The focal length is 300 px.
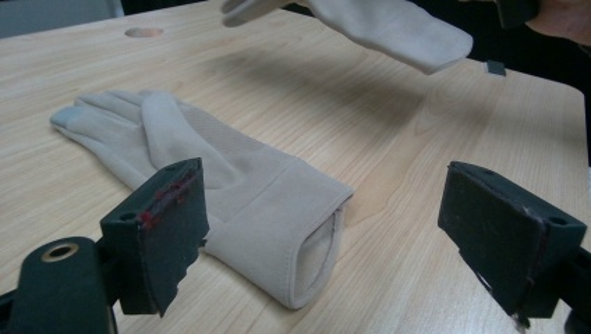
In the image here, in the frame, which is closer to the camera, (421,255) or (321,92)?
(421,255)

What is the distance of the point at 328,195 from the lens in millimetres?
182

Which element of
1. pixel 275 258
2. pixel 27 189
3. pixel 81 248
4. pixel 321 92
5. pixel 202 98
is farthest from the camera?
pixel 321 92

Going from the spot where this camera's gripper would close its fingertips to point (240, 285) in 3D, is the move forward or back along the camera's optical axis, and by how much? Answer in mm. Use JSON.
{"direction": "forward", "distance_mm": 36}

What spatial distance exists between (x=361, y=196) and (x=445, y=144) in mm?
107

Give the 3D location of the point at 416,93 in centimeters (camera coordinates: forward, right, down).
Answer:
(32.4, 12.9, -7.9)

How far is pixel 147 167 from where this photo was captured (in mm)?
204

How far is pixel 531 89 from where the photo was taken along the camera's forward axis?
13.72 inches

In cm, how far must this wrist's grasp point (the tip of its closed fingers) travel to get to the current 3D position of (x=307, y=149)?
12.6

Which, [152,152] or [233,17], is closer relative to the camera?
[152,152]

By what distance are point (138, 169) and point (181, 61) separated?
194 millimetres

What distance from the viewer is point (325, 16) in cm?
25.1

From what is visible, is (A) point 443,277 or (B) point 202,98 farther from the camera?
(B) point 202,98

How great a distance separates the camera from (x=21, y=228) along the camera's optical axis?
166 millimetres

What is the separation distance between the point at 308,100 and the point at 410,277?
192 millimetres

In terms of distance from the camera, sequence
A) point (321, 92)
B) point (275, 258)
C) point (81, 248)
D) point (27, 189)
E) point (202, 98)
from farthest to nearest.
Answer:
1. point (321, 92)
2. point (202, 98)
3. point (27, 189)
4. point (275, 258)
5. point (81, 248)

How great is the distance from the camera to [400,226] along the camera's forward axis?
185 mm

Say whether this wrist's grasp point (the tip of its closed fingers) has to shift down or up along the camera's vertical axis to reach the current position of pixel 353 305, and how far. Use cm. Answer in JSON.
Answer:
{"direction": "down", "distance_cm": 5.9}

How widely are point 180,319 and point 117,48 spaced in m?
0.361

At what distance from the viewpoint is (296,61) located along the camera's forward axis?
37.1 cm

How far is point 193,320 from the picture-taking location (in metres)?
0.136

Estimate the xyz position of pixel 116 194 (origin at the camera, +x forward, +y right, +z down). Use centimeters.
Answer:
(19.0, -11.3, 1.7)

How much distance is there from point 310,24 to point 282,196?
1.329ft

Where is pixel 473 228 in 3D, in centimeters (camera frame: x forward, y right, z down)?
(8.4, 4.9, 1.7)

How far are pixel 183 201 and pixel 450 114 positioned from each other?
28.6 cm

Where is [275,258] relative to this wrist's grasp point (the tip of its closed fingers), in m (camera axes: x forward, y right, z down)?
(0.040, -0.020, 0.039)

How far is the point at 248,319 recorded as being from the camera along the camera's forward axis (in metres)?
0.137
